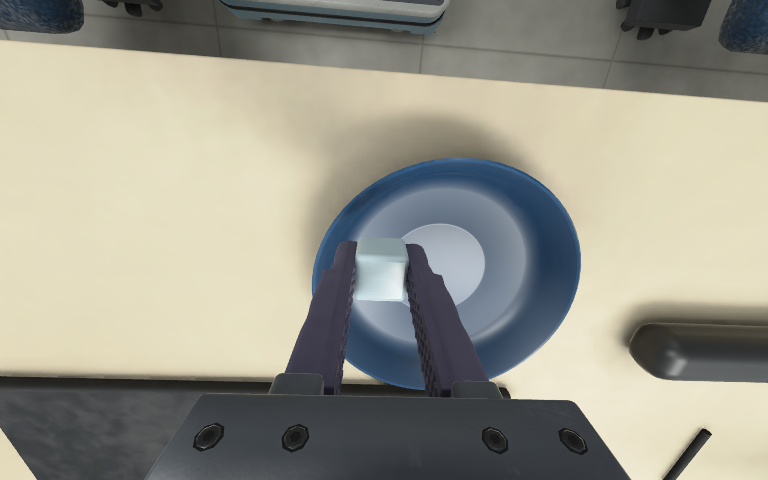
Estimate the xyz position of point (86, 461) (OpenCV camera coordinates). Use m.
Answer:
(-0.375, 0.279, 0.343)

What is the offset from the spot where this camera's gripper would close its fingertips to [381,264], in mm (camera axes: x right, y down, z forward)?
(1, 3, -29)

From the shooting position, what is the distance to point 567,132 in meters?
0.227

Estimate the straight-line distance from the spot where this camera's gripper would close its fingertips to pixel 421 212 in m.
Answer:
0.085

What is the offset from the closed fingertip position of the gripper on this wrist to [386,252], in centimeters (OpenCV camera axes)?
(0.3, -0.3, -2.6)

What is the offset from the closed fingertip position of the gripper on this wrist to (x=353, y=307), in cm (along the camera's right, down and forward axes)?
(-2.8, 5.7, 9.7)

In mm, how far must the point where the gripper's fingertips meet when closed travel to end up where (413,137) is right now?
113

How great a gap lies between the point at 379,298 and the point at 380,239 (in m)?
0.034

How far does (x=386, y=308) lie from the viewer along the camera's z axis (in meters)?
0.276

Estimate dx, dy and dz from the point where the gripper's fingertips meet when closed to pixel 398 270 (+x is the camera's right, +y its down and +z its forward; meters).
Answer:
(0.010, 0.007, -0.027)

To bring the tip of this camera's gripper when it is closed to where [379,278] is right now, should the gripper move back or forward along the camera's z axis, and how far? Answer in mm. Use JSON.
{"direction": "back", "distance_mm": 26}

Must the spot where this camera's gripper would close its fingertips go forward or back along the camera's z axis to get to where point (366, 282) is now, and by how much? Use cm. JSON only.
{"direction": "back", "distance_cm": 2.5}

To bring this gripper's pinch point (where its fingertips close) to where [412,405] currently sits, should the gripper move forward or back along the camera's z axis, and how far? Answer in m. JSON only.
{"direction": "back", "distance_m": 0.111}

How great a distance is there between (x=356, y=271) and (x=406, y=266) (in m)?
0.026

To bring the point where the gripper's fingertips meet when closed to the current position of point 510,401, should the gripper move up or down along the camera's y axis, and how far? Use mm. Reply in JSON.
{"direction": "down", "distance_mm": 26}

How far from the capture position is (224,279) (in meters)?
0.270

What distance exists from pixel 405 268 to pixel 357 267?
0.97 inches

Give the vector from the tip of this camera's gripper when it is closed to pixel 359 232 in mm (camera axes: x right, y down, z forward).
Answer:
(-19, -16, 69)

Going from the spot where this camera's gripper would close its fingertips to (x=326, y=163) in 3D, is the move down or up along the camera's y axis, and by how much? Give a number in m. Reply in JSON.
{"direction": "up", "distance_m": 0.074}

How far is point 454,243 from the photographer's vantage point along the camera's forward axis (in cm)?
25.5
